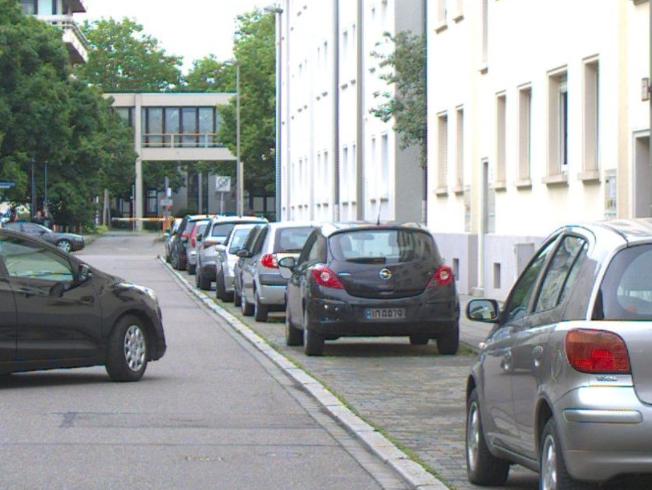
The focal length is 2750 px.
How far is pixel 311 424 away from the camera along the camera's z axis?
65.6 ft

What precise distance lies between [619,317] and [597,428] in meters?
0.52

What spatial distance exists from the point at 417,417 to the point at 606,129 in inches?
578

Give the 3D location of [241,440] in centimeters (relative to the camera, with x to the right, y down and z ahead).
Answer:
(-56, 130, 1843)

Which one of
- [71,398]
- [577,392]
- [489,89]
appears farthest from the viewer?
[489,89]

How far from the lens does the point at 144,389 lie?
77.4 ft

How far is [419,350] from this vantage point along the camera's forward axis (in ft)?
102

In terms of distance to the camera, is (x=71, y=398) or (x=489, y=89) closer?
(x=71, y=398)

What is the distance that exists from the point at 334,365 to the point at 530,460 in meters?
13.1

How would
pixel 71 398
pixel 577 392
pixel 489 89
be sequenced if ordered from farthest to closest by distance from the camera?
1. pixel 489 89
2. pixel 71 398
3. pixel 577 392

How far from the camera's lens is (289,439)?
18.7m

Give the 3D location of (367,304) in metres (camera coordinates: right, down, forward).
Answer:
(0.45, 0.63, 29.68)

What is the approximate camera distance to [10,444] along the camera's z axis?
1799 cm

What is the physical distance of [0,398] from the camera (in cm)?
2240

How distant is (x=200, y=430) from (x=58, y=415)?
1606 mm

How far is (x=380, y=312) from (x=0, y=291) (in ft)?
23.0

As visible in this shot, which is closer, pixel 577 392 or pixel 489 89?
pixel 577 392

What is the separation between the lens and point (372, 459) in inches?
679

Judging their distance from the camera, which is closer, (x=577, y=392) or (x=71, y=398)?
(x=577, y=392)

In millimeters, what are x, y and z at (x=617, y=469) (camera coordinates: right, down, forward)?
(1338, 1026, 12750)

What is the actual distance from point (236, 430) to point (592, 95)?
17.5 metres

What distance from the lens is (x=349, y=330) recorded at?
2984 centimetres

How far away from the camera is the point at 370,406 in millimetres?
21830
